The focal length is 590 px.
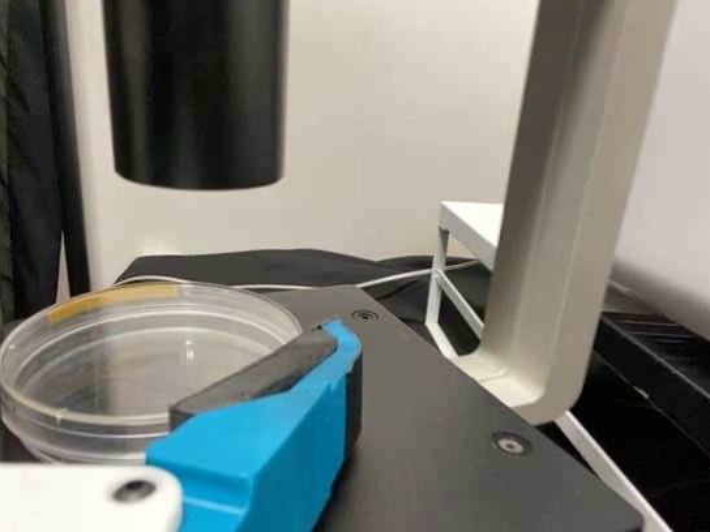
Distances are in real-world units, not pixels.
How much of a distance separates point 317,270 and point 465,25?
1.332 feet

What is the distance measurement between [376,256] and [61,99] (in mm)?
498

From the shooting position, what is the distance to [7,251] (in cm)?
79.5

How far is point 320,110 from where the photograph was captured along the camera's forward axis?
2.787 feet

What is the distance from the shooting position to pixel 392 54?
0.843 m

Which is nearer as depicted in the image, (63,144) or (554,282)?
(554,282)

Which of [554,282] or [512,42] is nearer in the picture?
[554,282]

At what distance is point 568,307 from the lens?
244 mm

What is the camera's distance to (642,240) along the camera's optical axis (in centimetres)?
34.0

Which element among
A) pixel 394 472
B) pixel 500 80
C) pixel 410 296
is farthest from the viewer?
pixel 500 80

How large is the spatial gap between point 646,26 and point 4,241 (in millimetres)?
818

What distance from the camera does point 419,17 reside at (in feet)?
2.741

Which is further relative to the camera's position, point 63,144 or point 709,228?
point 63,144

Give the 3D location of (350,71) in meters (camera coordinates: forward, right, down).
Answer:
(0.839, -0.007, -0.276)

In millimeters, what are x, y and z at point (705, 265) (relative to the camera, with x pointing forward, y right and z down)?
(295, 170, 0)

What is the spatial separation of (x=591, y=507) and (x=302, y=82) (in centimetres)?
75.3

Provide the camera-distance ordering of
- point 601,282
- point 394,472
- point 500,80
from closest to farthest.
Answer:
1. point 394,472
2. point 601,282
3. point 500,80

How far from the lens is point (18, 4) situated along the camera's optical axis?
722mm

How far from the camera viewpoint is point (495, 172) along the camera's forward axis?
936 mm

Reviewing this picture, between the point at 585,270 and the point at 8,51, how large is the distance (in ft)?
2.535

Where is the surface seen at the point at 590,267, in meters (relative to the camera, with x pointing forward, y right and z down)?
(0.240, 0.094, 0.001)

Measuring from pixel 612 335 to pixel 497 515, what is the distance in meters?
0.226

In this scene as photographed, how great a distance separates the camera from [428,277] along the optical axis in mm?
750
